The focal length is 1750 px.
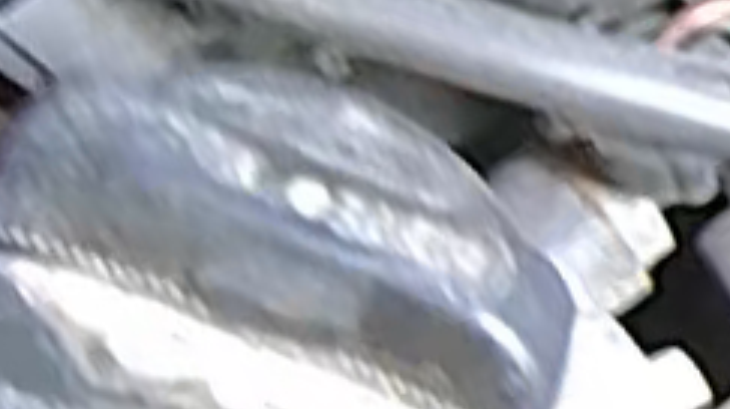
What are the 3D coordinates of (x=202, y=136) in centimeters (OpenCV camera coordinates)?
(-1.2, -0.5, 12.6)

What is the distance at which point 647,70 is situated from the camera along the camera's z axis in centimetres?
18.1

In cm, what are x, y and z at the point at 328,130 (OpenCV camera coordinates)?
(-0.3, -0.6, 14.9)

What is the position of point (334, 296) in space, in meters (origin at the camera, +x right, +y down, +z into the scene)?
(-0.002, 0.007, 0.127)

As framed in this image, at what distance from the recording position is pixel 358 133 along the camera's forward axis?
0.489 feet

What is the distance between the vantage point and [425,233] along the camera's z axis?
12.6 centimetres

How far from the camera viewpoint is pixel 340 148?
5.84 inches

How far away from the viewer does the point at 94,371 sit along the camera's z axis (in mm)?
130

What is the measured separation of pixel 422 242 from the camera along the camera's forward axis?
12.6 cm

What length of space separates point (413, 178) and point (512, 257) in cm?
2.2

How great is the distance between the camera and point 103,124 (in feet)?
0.411

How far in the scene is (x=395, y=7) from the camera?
178 mm

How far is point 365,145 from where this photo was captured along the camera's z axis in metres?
0.149
